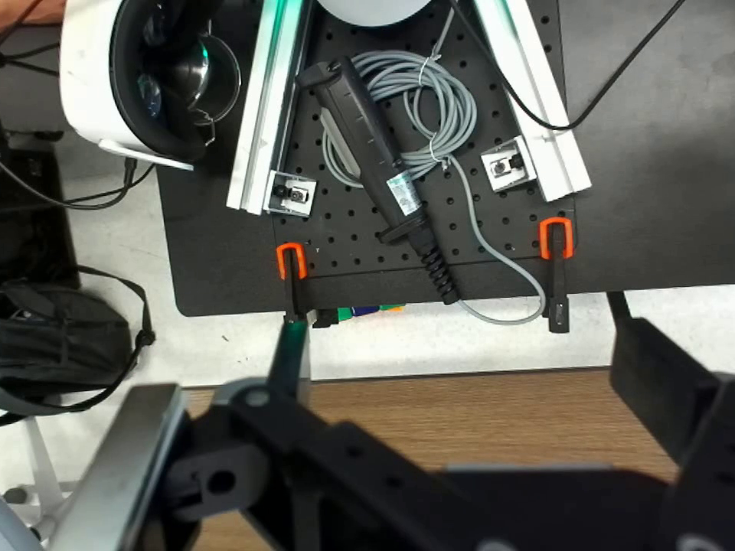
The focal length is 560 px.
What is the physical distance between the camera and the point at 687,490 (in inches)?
3.21

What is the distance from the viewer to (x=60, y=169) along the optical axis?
156.2 cm

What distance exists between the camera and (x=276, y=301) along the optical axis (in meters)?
0.640

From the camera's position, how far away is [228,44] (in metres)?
0.608

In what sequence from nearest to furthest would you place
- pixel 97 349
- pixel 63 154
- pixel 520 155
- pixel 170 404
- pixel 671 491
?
pixel 671 491, pixel 170 404, pixel 520 155, pixel 97 349, pixel 63 154

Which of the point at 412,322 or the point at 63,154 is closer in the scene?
the point at 412,322

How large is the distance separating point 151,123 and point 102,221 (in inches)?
45.40

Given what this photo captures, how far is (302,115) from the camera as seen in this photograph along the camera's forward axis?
1.962 ft

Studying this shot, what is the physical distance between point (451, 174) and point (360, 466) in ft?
1.648

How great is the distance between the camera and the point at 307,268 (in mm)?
623

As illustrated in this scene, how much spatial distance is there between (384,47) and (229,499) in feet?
1.737

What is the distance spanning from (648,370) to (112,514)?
125mm

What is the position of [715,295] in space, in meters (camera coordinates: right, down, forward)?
(0.678, 0.040, 1.095)

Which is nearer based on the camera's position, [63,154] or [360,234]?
[360,234]

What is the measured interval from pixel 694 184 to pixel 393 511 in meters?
0.543

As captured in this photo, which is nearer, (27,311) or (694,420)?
(694,420)

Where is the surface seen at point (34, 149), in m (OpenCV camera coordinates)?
(-0.903, -0.343, 1.529)

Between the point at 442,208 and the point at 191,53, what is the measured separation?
308 millimetres

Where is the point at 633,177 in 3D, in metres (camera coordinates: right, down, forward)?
(0.250, -0.093, 0.528)

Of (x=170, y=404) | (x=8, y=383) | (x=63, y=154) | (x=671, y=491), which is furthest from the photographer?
(x=63, y=154)

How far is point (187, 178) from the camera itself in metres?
0.647

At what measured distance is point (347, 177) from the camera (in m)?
0.589

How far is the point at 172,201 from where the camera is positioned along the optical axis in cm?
65.7
